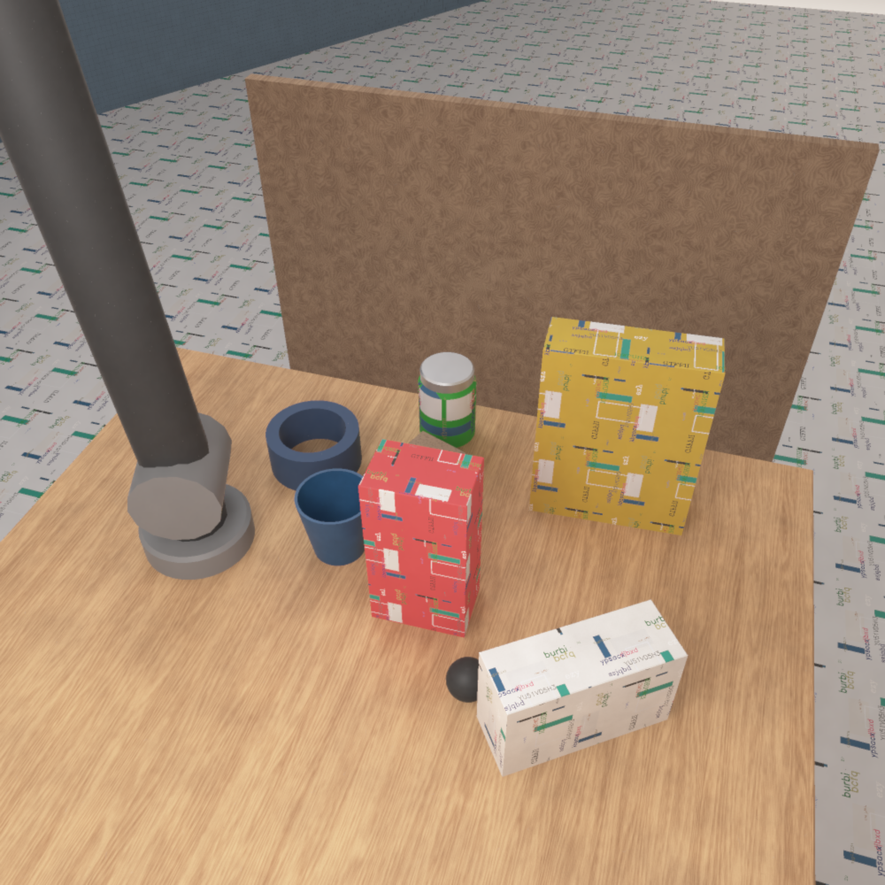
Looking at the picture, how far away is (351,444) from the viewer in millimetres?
969

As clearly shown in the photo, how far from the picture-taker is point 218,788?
2.385ft

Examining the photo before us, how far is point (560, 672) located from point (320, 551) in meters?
0.303

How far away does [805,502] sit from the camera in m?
0.965

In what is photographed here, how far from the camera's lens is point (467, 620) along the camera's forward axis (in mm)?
837

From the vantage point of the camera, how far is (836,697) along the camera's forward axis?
5.025 ft

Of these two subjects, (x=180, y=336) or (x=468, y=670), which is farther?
(x=180, y=336)

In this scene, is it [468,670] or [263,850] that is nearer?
[263,850]

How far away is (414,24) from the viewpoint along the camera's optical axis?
14.098 feet

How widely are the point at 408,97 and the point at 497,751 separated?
86.9 cm

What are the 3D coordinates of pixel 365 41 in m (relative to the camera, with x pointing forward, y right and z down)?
(4.117, -0.367, -1.900)

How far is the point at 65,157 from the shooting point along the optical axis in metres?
0.612

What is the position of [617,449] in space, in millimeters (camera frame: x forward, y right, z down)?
(870, 175, 7)

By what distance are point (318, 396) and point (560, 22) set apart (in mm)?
3853

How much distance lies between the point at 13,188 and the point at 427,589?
9.304 ft

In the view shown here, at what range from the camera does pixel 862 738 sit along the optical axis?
147.4 centimetres

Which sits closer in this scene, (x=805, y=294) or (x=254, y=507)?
(x=254, y=507)

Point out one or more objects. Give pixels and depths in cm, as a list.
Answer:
- box (577, 686): 68.2 cm
